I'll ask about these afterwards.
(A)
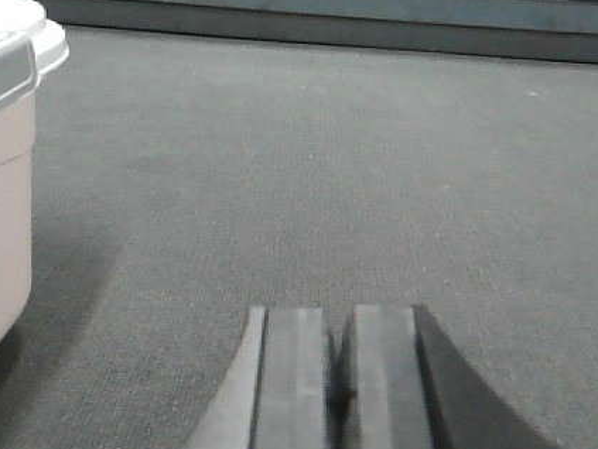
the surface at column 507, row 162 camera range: 59.9 cm
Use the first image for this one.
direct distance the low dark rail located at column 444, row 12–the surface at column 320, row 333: 90.3 cm
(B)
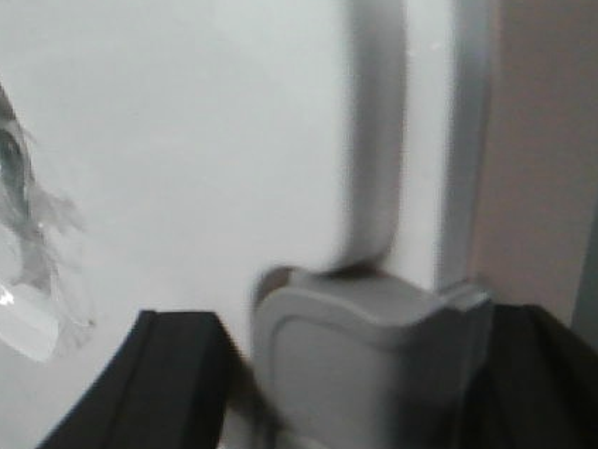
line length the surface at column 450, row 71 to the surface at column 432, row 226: 2.3 cm
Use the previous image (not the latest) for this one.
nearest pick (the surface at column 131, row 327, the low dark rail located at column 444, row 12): The surface at column 131, row 327
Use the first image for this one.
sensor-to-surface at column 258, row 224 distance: 47.3 cm
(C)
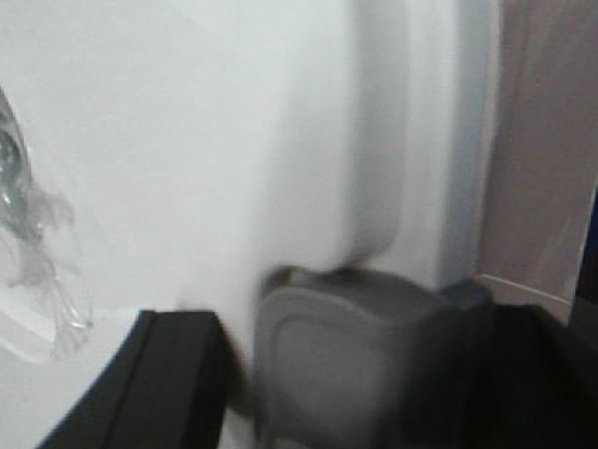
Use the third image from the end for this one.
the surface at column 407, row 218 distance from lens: 49.4 cm
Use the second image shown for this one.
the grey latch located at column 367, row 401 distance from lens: 10.1 cm
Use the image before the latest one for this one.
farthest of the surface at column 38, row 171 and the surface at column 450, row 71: The surface at column 38, row 171
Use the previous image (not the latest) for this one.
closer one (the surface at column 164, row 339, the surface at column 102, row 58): The surface at column 164, row 339
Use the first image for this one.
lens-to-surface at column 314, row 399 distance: 9.1 cm
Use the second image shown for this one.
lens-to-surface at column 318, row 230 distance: 10.4 cm
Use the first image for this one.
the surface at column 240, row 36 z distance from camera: 97.1 cm
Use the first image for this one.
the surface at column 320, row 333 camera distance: 10.5 cm
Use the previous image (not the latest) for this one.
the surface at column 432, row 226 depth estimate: 10.1 cm
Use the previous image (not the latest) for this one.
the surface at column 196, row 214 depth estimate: 12.4 cm
